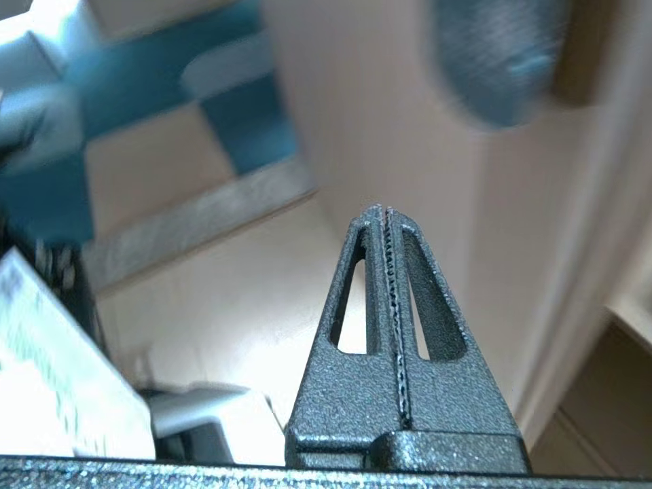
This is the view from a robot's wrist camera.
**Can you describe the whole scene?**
A dark grey, speckled gripper with its two fingers closed together is in sharp focus at the bottom of the view. Behind it is a blurry indoor space with a pale, shiny surface, a beige panel on the right and a patchwork of teal and beige squares at the upper left. A white sheet-like object and a white and dark object are at the lower left.

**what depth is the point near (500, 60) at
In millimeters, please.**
Its depth is about 211 mm.

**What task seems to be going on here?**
No clear task can be made out, as the gripper is closed and doesn't appear to be holding anything.

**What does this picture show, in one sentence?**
It shows a closed dark grey gripper in front of a blurred, tilted view of a room with pale surfaces and a teal and beige checked area.

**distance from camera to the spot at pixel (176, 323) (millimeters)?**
I'd say 1274 mm.

